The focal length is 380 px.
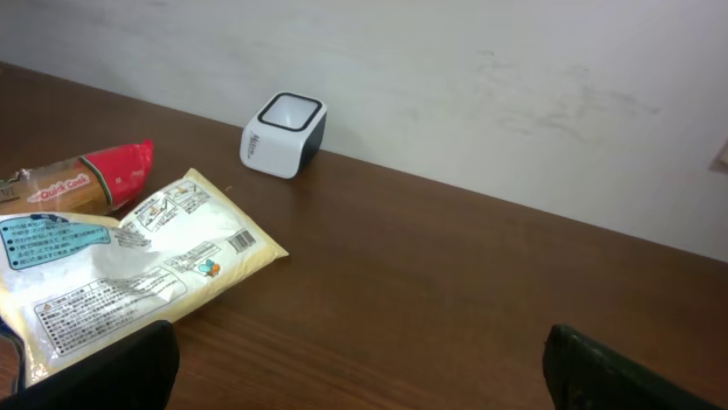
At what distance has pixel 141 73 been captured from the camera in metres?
0.67

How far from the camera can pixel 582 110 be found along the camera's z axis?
1.738 feet

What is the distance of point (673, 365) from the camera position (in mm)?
361

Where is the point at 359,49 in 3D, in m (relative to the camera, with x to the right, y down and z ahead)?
(-0.007, -0.233, 0.565)

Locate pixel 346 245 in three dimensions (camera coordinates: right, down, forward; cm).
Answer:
(-2.0, 4.6, 42.5)

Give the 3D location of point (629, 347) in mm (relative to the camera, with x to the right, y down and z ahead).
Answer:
(259, 139, 370)

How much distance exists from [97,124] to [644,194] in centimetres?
83.0

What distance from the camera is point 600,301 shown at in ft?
1.40

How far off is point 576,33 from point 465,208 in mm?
271

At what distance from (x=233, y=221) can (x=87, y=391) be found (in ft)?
0.96

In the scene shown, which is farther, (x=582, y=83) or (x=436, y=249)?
(x=582, y=83)

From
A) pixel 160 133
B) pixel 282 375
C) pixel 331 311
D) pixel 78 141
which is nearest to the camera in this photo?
pixel 282 375

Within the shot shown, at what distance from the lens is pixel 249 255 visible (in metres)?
0.33

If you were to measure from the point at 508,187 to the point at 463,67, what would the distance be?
0.662ft

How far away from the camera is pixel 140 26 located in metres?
0.63

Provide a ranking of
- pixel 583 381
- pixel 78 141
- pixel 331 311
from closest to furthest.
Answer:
pixel 583 381 < pixel 331 311 < pixel 78 141

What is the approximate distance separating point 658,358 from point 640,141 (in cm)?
30.6

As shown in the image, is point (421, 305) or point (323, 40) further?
point (323, 40)

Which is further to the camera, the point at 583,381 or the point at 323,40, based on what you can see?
the point at 323,40

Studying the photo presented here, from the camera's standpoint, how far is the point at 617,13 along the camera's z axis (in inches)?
18.54

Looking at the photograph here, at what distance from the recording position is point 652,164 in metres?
0.54

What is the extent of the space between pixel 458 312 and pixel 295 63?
17.70 inches

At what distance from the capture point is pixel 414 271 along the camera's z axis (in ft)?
1.34
